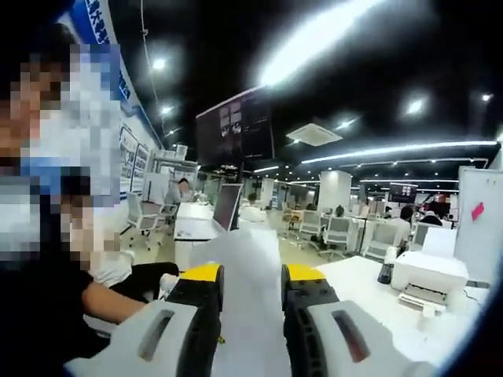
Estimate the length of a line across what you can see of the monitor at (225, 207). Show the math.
Real size ≈ 22.9 cm
Edges: (220, 225), (232, 183)
Size in pixels = √((232 - 220)² + (225 - 183)²) = 44 px
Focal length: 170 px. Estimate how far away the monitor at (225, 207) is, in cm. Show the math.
Depth = focal length × real size / size in pixels = 170 × 22.9 / 44 = 88.5 cm
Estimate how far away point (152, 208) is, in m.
3.238
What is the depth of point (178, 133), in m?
4.167
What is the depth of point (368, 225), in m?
2.851
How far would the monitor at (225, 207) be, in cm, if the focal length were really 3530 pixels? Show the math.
Depth = focal length × real size / size in pixels = 3530 × 22.9 / 44 = 1837.2 cm
